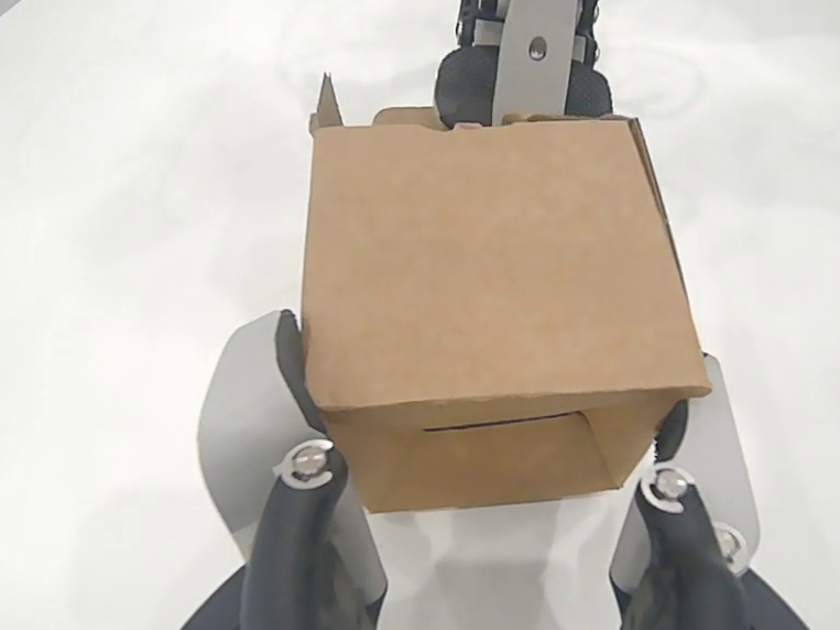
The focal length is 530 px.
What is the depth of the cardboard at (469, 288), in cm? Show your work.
True size ≈ 8.0 cm
Endpoints: (302, 298), (680, 277)
Size in pixels = √((680 - 302)² + (298 - 277)²) = 379 px
Depth = focal length × true size / size in pixels = 530 × 8.0 / 379 = 11.2 cm
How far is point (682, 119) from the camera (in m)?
0.28
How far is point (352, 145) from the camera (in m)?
0.13
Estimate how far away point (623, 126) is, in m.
0.14
